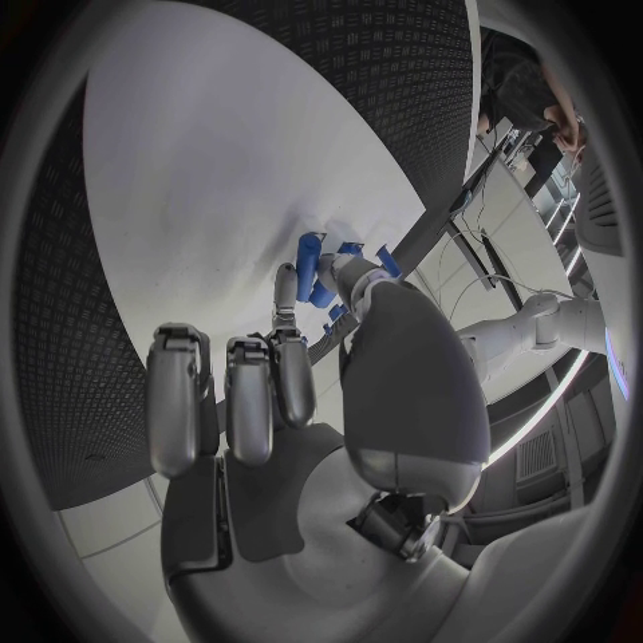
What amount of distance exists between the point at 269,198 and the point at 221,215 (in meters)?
0.028

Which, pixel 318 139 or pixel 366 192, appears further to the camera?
pixel 366 192

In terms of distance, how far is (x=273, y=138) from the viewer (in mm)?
65

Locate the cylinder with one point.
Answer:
(310, 263)

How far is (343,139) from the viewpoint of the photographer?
0.283 feet

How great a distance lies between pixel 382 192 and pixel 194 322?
7.44 inches

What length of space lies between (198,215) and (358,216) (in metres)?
0.139

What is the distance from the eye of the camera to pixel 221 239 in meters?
0.087

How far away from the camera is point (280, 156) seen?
74 millimetres

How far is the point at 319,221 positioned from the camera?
0.132m

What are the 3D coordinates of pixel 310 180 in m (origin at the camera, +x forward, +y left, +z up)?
(0.097, 0.004, 0.068)

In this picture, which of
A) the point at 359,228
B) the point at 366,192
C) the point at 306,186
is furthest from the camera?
the point at 359,228

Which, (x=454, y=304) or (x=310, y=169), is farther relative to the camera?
(x=454, y=304)

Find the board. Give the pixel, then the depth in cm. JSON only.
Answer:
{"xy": [202, 176], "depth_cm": 5.7}

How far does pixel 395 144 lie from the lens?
11.3 centimetres

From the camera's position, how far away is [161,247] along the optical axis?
63mm

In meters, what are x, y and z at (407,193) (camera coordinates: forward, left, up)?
(0.188, -0.113, 0.128)

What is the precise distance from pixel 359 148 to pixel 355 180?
24 millimetres

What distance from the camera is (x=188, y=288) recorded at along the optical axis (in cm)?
9.2
